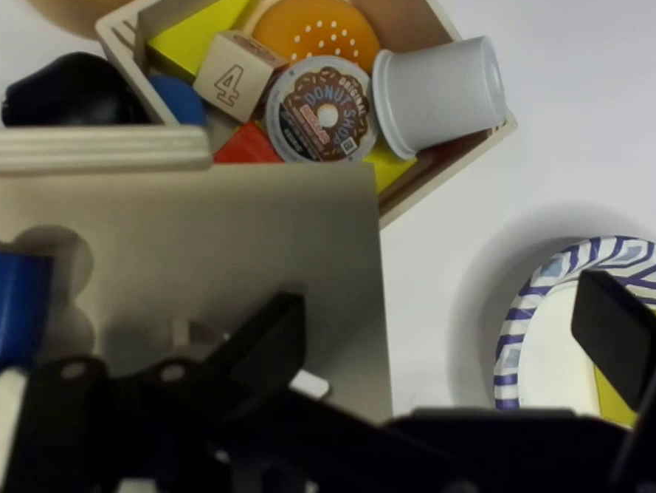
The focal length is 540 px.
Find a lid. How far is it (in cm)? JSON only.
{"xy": [322, 124], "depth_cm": 22.9}
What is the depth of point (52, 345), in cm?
13.2
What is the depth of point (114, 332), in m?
0.136
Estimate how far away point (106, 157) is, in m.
0.132
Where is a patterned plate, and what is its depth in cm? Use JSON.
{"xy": [646, 266], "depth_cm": 29.9}
